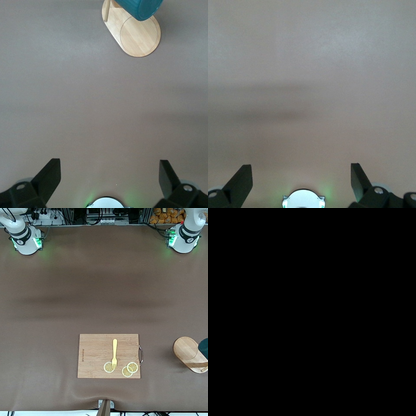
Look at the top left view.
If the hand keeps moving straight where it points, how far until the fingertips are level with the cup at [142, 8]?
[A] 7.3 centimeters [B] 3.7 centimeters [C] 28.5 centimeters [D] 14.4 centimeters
[D]
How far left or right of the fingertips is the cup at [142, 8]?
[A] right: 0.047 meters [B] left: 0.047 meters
[A]
